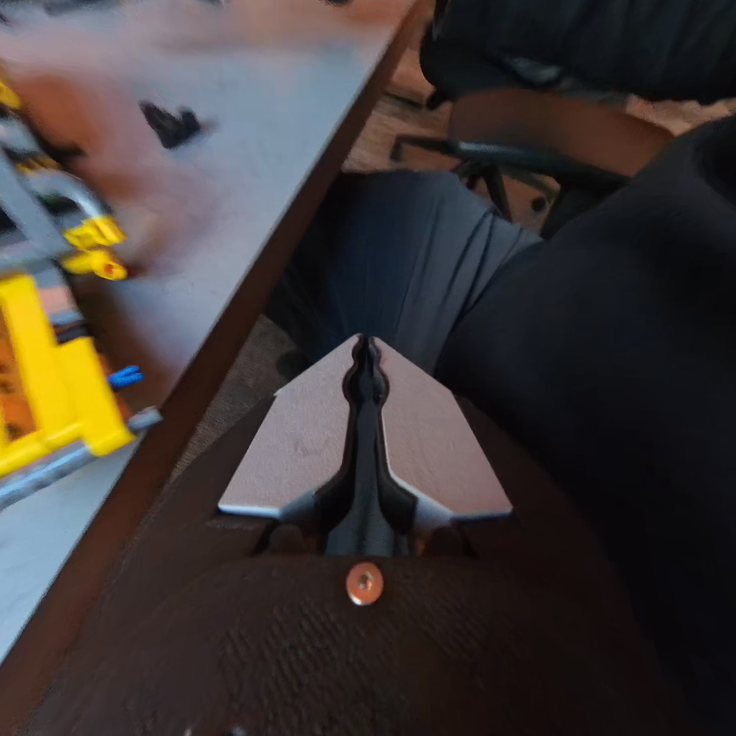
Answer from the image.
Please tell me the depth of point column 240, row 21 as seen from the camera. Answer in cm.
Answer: 21.1 cm
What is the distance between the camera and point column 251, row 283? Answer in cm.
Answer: 13.7 cm
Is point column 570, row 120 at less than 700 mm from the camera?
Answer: yes
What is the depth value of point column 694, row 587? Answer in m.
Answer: 0.086 m
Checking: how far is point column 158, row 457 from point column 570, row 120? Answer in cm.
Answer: 39.7 cm
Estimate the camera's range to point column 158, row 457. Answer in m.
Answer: 0.112 m
